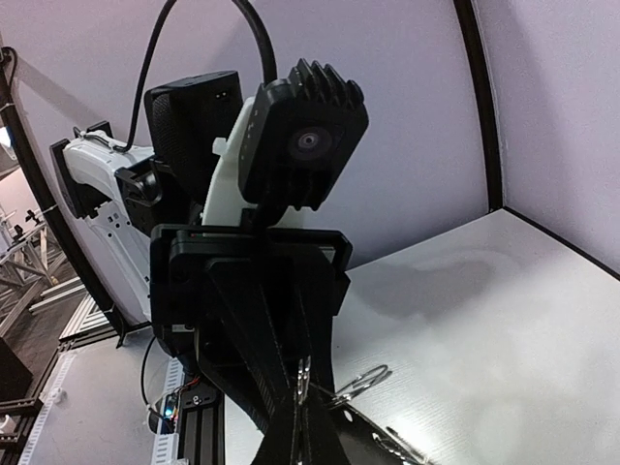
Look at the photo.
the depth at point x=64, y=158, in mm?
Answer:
about 352 mm
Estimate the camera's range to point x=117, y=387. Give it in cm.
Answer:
about 56.5 cm
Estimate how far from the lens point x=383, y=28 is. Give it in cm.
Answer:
about 58.0 cm
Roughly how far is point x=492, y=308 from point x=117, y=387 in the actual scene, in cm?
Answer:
about 72.8 cm
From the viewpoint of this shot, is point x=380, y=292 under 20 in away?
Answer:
no
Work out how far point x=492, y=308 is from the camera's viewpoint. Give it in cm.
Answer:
about 47.4 cm
